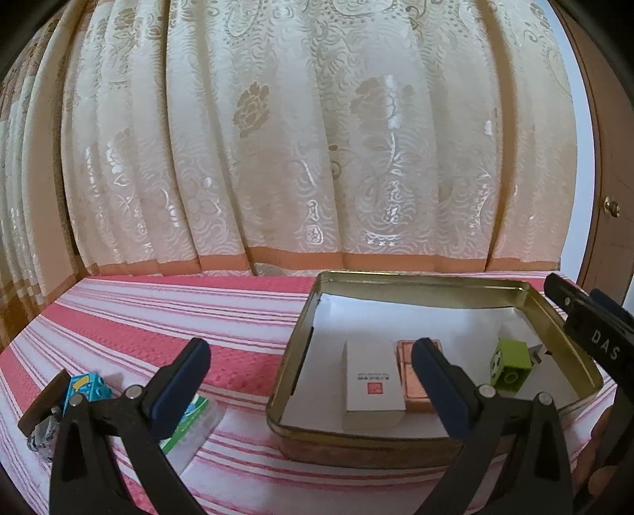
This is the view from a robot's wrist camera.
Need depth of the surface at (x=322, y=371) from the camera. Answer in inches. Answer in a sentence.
The distance from the camera to the surface at (x=322, y=371) is 8.0 inches.
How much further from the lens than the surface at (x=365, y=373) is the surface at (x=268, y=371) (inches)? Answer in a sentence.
From the viewpoint, the surface at (x=268, y=371) is farther than the surface at (x=365, y=373) by approximately 1.8 inches.
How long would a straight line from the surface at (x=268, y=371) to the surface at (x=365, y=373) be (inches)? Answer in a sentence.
The straight-line distance between the surface at (x=268, y=371) and the surface at (x=365, y=373) is 3.7 inches.
